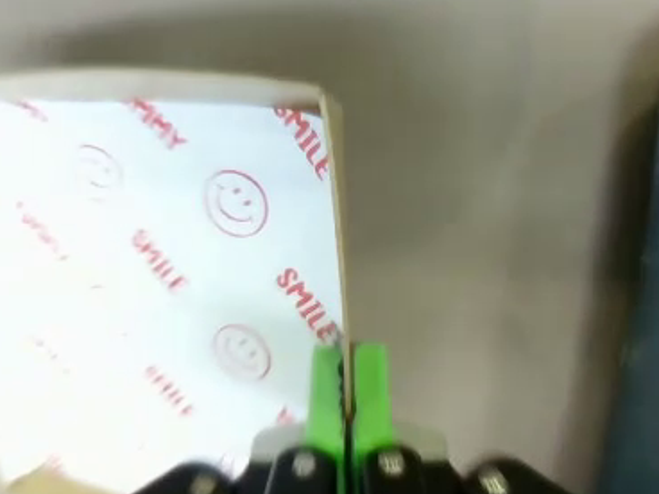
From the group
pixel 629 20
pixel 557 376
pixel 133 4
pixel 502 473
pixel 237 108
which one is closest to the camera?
pixel 502 473

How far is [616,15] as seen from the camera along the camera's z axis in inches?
7.53

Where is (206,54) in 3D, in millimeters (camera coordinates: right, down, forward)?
(-43, -67, 216)

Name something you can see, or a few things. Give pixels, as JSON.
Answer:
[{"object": "empty smiley-printed paper tray", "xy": [140, 276]}]

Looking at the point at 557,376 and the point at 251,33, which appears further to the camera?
the point at 557,376

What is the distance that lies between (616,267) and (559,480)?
9.8 cm

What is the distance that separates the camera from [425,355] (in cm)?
24.3

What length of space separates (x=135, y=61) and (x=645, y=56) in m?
0.18

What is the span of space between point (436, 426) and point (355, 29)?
15.6cm

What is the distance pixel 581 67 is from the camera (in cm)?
19.9

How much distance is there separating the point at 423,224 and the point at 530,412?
0.295 feet

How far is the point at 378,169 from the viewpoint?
221 millimetres

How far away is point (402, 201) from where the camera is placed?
0.22 m

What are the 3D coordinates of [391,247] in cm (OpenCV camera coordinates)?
(2.2, 0.0, 23.1)

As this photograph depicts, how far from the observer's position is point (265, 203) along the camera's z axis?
0.434 ft

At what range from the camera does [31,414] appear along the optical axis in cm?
17.7

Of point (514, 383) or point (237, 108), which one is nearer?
point (237, 108)

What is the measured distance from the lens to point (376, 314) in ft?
0.79
